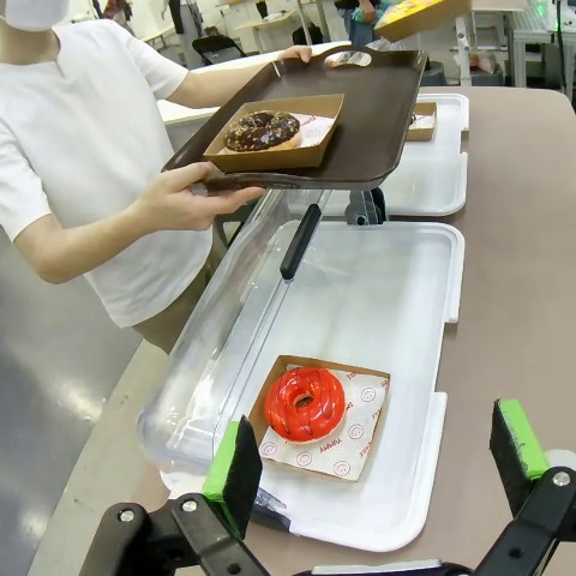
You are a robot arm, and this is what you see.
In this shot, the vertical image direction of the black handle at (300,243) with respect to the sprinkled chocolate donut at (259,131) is down.
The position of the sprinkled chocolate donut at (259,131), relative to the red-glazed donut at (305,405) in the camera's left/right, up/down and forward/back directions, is 6 cm to the left, 32 cm up and 4 cm forward.
